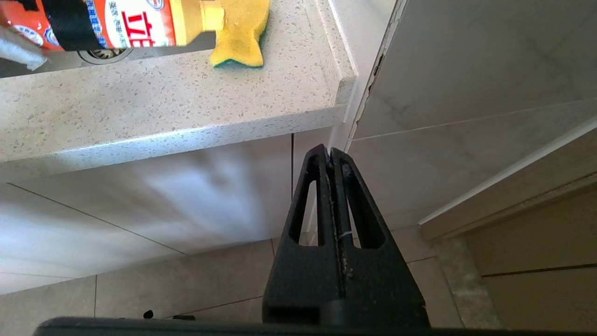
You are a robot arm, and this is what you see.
Operator: How much distance lies between the point at [378, 84] and the point at [98, 145], point to point?
Options: 109 mm | 170 mm | 264 mm
Robot: 264 mm
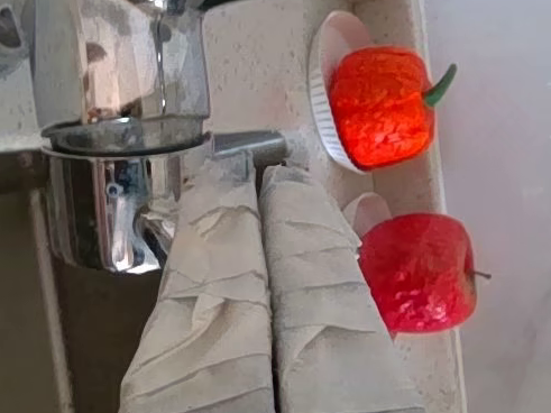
Operator: How much distance lies between the point at [440, 53] and the point at [137, 132], point to point?
Options: 396 mm | 135 mm | 677 mm | 231 mm
Robot: 396 mm
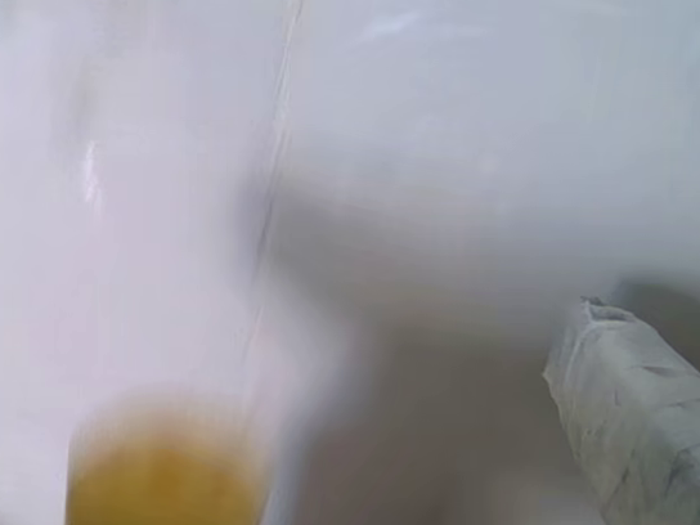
Operator: How much distance lies between the point at [593, 36] and the point at [454, 35], point to point?
Options: 44 mm | 81 mm | 13 mm | 24 mm
Robot: 24 mm
